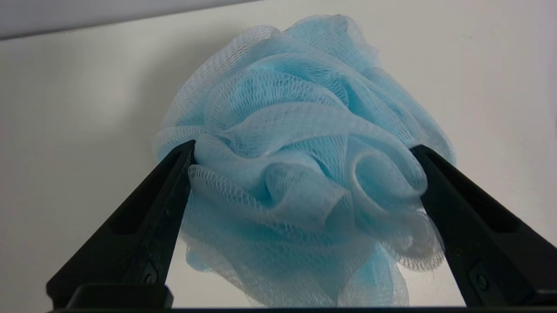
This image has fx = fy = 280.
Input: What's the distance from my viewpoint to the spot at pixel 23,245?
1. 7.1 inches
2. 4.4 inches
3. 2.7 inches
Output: 1
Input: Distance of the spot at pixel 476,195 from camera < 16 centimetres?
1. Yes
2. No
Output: 1
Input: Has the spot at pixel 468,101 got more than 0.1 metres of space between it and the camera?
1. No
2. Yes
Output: 2
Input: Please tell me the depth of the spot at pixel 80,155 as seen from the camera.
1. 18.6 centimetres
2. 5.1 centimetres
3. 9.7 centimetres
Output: 1
